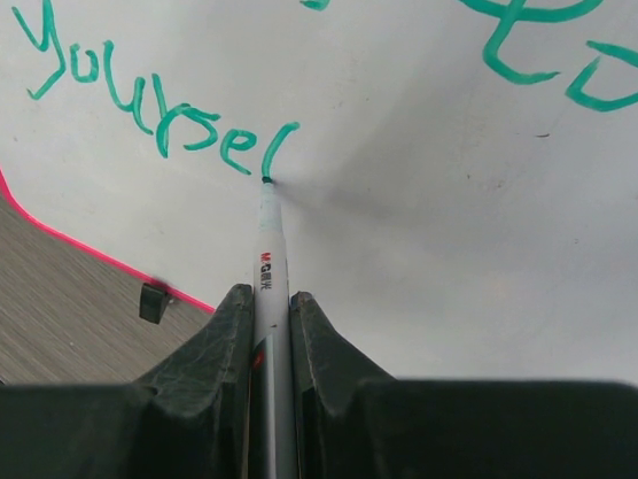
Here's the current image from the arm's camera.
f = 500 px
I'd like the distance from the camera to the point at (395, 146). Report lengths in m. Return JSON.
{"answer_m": 0.149}
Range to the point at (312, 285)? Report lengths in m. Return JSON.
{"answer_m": 0.220}
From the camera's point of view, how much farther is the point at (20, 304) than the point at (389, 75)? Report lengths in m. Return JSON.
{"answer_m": 0.187}
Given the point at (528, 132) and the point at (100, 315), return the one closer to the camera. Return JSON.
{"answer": "point at (528, 132)"}
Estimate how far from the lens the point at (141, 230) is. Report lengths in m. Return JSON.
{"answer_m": 0.244}
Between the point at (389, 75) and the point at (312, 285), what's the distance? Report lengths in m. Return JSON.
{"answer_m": 0.110}
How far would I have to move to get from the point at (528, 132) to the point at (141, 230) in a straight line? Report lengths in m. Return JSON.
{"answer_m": 0.184}
